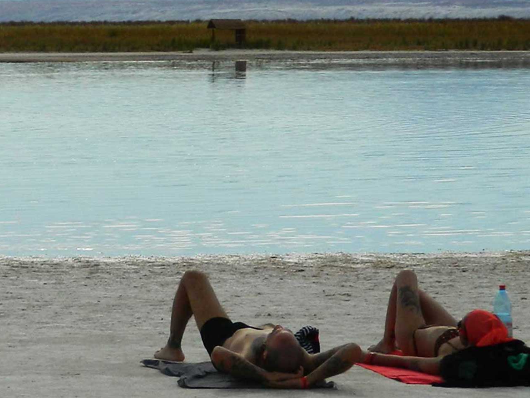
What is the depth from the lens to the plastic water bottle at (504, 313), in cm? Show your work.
Edges: (505, 285), (508, 334)
Physical size across the view ≈ 26.3 cm
Size in the image = √((508 − 505)² + (334 − 285)²) = 49 px
Focal length ≈ 2450 px
Distance = focal length × physical size ÷ size in the image = 2450 × 26.3 ÷ 49 = 1315.0 cm
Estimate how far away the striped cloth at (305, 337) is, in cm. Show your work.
Edges: (308, 325), (308, 353)
Physical size across the view ≈ 14.4 cm
Size in the image = 353 − 325 = 28 px
Distance = focal length × physical size ÷ size in the image = 2450 × 14.4 ÷ 28 = 1260.0 cm
